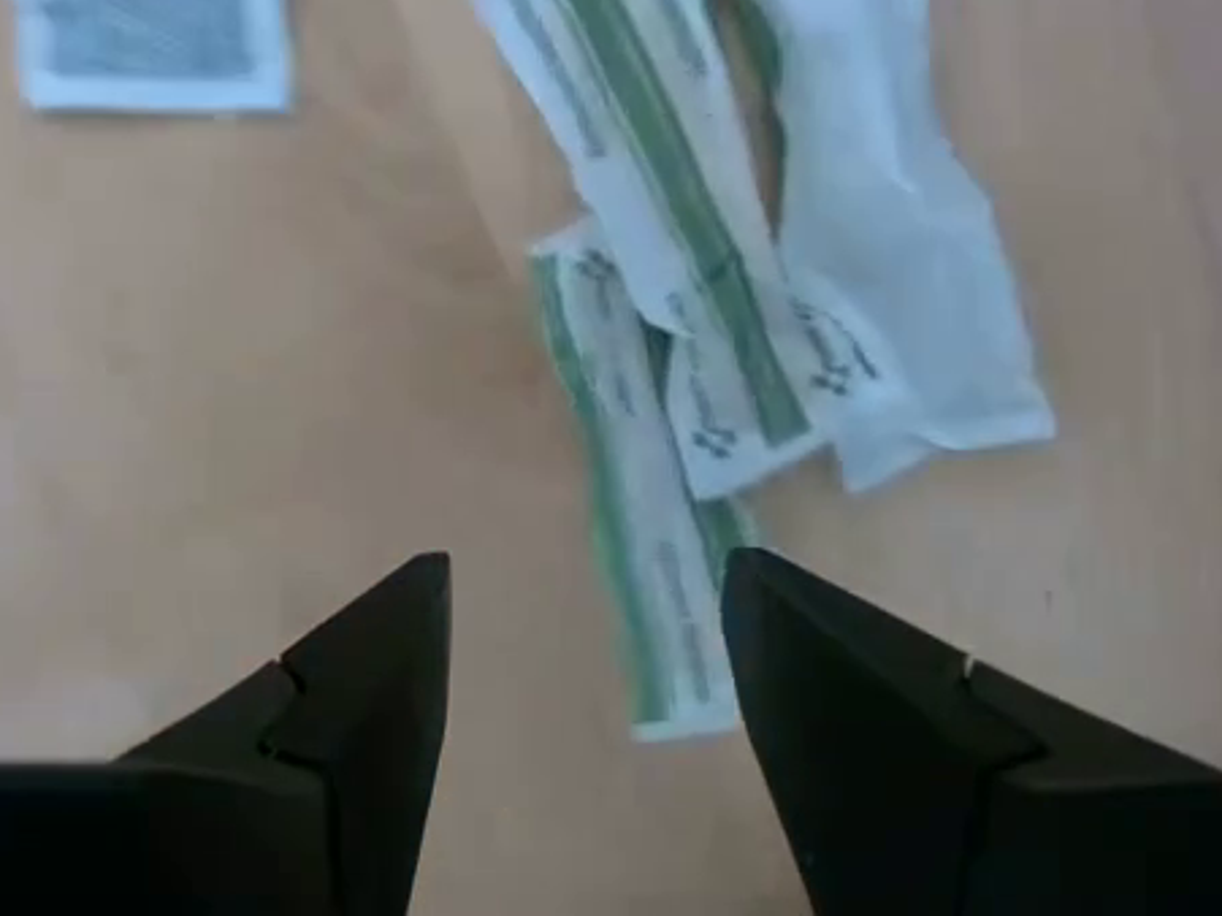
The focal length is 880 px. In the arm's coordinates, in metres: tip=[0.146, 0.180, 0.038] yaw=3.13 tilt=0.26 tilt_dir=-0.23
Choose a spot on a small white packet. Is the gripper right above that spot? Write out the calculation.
Small white packet: at (150, 17)
Where the gripper would land: (620, 482)
Offset right in the picture ≈ -0.077 m
Offset up in the picture ≈ 0.072 m
Picture right, in the arm's axes = (cos(yaw), sin(yaw)) = (cos(3.13), sin(3.13)) = (-1.000, 0.012)
Picture up, in the arm's axes = (-sin(yaw), cos(yaw)) = (-0.012, -1.000)
Move = offset right × picture right + offset up × picture up = -0.077 × (-1.000, 0.012) + 0.072 × (-0.012, -1.000) = (0.076, -0.073) m
New position = tip + move = (0.146, 0.180) + (0.076, -0.073) = (0.222, 0.107) m
Length of the move = √(0.076² + (-0.073)²) = 0.105 m
Lined up (within 0.02 m)? 0.105 ≥ 0.02, so no
